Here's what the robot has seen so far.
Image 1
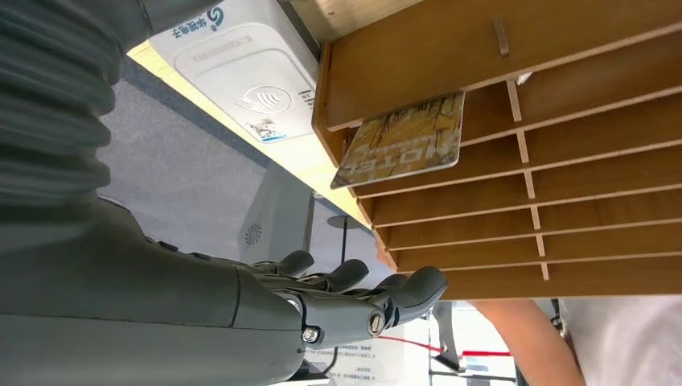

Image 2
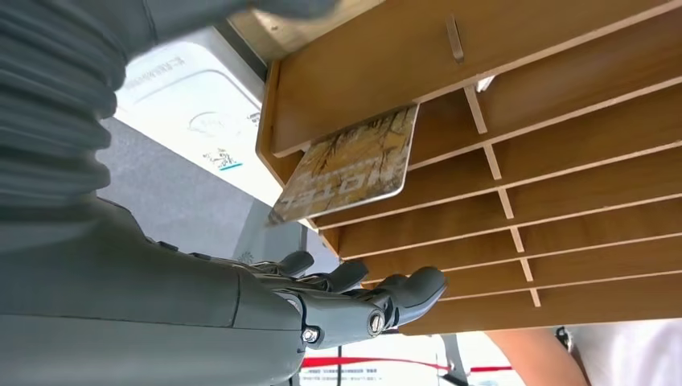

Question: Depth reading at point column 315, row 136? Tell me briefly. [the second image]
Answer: Roughly 6.4 in from the viewpoint.

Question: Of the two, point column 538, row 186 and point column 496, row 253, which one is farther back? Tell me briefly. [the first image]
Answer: Point column 496, row 253, by depth.

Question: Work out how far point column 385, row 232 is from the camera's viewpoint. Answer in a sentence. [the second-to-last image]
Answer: Point column 385, row 232 sits about 10.4 in away.

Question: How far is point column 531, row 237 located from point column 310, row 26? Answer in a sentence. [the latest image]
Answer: I get 6.6 in.

